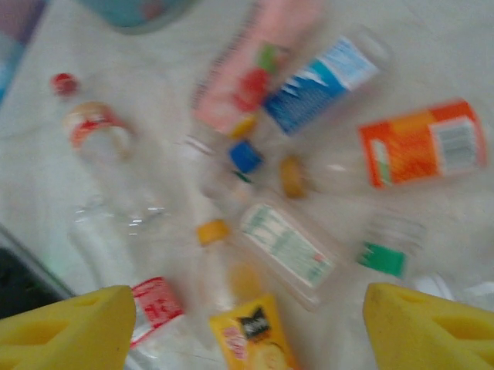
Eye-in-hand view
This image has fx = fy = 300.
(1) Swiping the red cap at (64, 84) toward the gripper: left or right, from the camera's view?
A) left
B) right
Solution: B) right
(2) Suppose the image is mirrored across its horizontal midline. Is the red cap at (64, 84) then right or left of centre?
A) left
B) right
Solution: A) left
